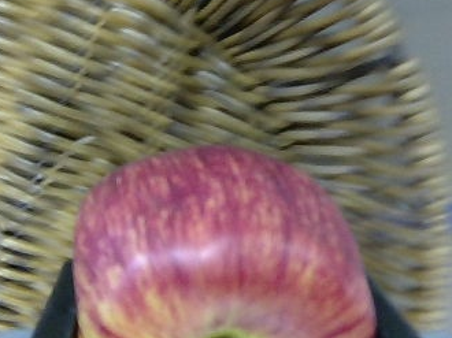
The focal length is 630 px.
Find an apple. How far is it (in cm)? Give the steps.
Location: (225, 300)
Opposite edges: (74, 281), (366, 281)
Span in pixels = 366 - 74 = 292 px
True span ~ 5.5 cm
Depth = focal length * true span / span in pixels = 630 * 5.5 / 292 = 11.9 cm
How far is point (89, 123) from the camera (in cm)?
19.9
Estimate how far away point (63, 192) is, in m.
0.203
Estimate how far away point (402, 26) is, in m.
0.203
